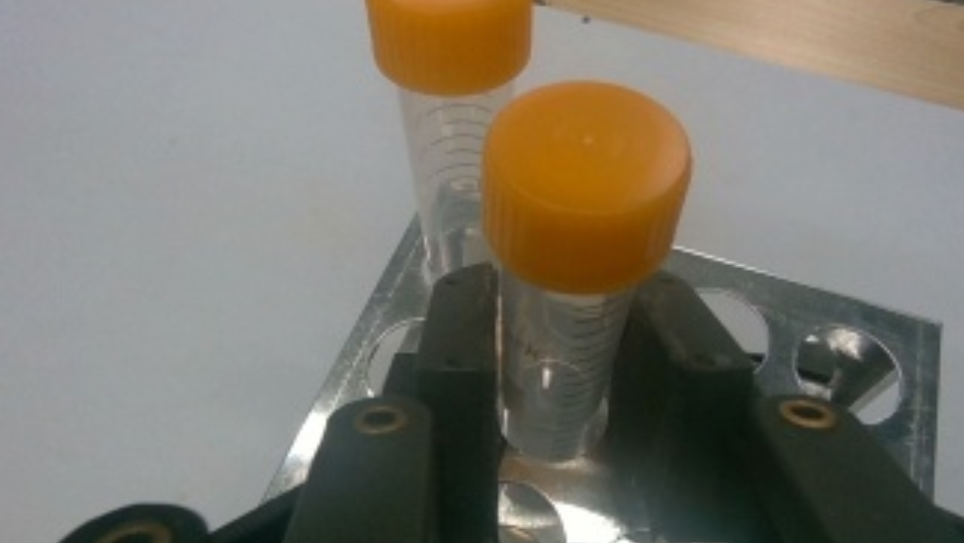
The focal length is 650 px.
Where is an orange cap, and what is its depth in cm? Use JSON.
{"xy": [452, 16], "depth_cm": 7.3}
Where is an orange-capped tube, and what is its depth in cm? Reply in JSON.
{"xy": [585, 152], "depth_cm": 5.5}
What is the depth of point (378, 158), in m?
0.231
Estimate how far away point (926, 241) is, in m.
0.216
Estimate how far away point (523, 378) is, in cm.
8.2
